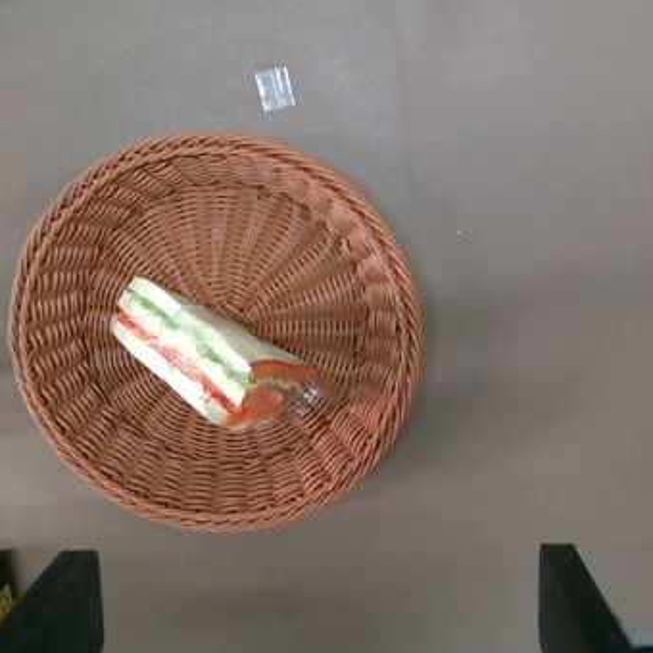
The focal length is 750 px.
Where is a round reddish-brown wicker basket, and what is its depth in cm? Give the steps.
Location: (68, 229)
Edges: (8, 331), (421, 331)
Apparent size = 421 - 8 = 413 px
True size ≈ 29.6 cm
Depth = focal length · true size / apparent size = 750 · 29.6 / 413 = 53.8 cm
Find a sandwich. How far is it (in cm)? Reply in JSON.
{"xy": [214, 356], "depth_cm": 48.6}
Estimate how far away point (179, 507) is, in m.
0.559
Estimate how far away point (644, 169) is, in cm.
57.2
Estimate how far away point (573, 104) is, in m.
0.565
